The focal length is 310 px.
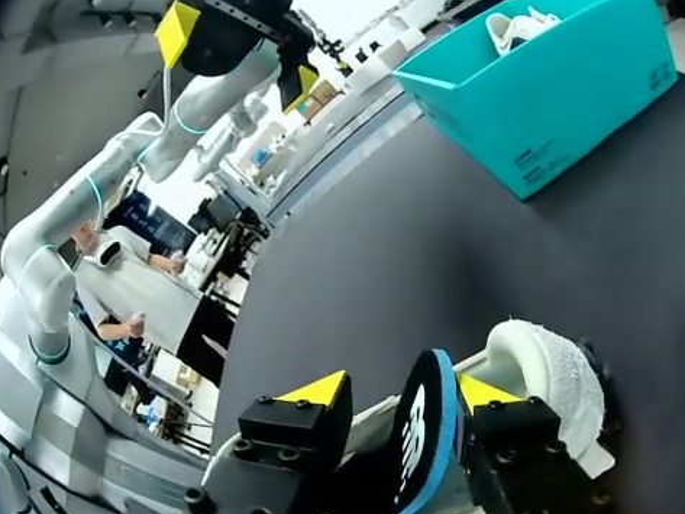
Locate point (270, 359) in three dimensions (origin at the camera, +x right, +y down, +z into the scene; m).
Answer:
(-0.127, 0.170, 0.486)

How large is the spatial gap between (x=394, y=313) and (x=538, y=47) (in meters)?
0.301

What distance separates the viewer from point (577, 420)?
0.220 ft

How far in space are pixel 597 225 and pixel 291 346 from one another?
42.9 centimetres

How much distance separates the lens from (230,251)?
1968 mm

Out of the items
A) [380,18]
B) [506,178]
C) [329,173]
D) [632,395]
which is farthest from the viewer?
[380,18]

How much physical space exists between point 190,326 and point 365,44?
11.955 ft

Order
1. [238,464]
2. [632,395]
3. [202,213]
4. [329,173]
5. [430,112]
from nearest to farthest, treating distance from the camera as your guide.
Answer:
1. [238,464]
2. [632,395]
3. [430,112]
4. [329,173]
5. [202,213]

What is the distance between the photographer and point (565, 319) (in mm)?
171

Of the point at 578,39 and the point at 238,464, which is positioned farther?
the point at 578,39

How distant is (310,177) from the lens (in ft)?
3.952

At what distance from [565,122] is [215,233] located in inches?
212.04

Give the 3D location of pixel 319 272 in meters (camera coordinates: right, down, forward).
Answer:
(-0.041, 0.028, 0.532)

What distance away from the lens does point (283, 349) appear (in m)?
0.470

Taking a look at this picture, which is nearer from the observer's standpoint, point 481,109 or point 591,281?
point 591,281

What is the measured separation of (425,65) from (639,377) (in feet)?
1.914

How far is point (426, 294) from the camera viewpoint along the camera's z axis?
0.301 metres

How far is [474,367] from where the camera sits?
12.4cm

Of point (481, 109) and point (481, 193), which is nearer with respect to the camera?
point (481, 109)

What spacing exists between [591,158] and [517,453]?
303mm

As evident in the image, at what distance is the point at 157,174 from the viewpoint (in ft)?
1.997

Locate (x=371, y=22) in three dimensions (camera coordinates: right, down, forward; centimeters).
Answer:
(19.7, -289.5, 294.0)

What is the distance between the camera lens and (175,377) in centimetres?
351.2
